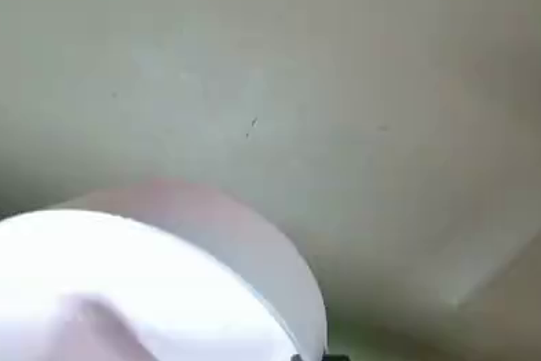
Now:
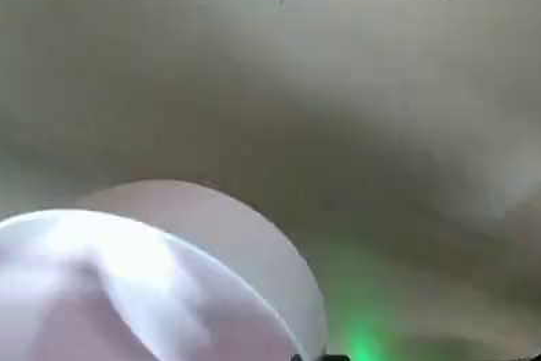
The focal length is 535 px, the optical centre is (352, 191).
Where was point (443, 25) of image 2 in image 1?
[386, 150]
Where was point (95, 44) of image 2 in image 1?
[89, 168]
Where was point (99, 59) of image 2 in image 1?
[92, 180]
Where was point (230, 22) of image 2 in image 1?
[203, 151]
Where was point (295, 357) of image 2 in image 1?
on the gripper
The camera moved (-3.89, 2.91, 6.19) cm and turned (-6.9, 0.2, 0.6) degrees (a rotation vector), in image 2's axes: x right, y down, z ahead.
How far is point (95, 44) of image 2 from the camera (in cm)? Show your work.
Same point in image 1: (89, 168)
Lens distortion: small
Without the rotation = (89, 168) rotated by (6.9, -0.2, -0.6) degrees = (83, 106)
Parallax in y = 106 - 44 = 62 px
Pixels from centre = 106 - 191 = -85 px
Depth = (focal length · move down - pixels from centre · move ahead) / parallax = (535 · 2.91 - (-85) · 6.19) / 62 = (1556.85 - (-526.15)) / 62 = 2083 / 62 = 33.6 cm
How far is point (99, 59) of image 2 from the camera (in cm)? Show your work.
Same point in image 1: (92, 180)
Lens distortion: small
Without the rotation = (92, 180) rotated by (6.9, -0.2, -0.6) degrees = (87, 118)
Parallax in y = 118 - 59 = 59 px
Pixels from centre = 118 - 191 = -73 px
Depth = (focal length · move down - pixels from centre · move ahead) / parallax = (535 · 2.91 - (-73) · 6.19) / 59 = (1556.85 - (-451.87)) / 59 = 2008.72 / 59 = 34.0 cm
